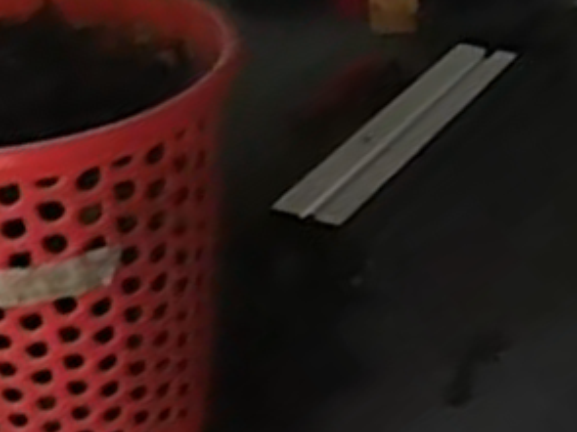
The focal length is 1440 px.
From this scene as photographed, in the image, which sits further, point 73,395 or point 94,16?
point 94,16

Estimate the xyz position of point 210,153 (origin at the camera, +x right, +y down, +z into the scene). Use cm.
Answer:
(-4.3, -3.5, 79.0)

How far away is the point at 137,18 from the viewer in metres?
0.895

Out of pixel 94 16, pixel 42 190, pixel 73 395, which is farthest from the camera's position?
pixel 94 16

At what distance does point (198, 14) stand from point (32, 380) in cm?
24.7

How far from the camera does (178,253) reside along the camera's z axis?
0.795m

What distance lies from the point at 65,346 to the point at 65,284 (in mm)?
41

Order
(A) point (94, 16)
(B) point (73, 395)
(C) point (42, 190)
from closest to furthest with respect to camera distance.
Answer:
(C) point (42, 190), (B) point (73, 395), (A) point (94, 16)

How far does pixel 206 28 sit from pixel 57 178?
0.191 metres

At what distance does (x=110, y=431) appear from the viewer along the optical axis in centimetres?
82.1

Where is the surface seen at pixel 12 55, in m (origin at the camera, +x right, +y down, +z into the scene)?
(-0.155, -0.090, 0.799)

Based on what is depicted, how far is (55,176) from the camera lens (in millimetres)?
716

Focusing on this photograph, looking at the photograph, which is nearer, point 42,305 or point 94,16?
point 42,305

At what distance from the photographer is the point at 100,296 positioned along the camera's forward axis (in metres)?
0.766

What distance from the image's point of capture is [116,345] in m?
0.788

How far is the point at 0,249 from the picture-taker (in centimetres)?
72.8

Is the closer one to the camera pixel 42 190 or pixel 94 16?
pixel 42 190

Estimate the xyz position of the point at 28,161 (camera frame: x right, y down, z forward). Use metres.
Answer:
(-0.130, -0.027, 0.710)

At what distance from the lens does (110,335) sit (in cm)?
78.4

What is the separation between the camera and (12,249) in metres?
0.731

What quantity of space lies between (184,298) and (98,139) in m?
0.140

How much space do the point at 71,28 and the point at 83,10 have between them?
0.047 feet

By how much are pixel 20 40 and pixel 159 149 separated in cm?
12.1
